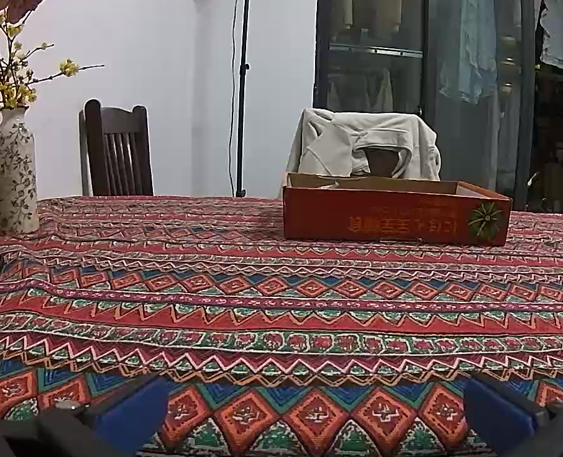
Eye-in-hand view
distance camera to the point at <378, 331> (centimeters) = 33.6
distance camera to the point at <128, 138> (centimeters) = 134.5
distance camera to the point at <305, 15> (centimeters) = 213.7
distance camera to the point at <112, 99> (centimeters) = 126.1
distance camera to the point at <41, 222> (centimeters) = 68.2
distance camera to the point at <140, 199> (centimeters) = 96.0
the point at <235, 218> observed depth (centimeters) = 77.2
